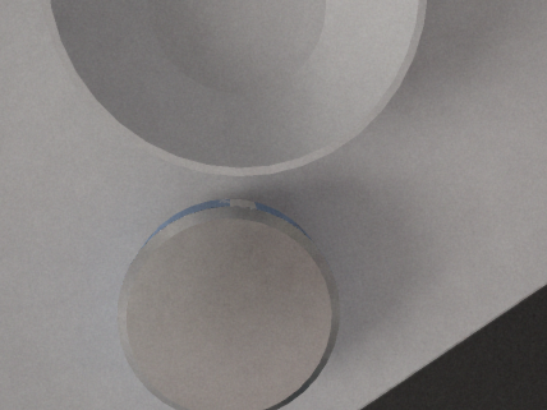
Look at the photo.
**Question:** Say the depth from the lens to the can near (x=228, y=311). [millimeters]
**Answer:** 239 mm.

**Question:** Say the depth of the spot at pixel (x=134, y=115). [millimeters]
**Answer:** 234 mm.

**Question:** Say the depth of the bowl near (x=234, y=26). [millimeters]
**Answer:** 258 mm.

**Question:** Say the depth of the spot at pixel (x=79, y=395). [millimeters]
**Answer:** 275 mm.

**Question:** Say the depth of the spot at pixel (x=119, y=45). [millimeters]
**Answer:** 245 mm.

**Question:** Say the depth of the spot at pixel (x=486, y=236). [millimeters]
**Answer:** 280 mm.

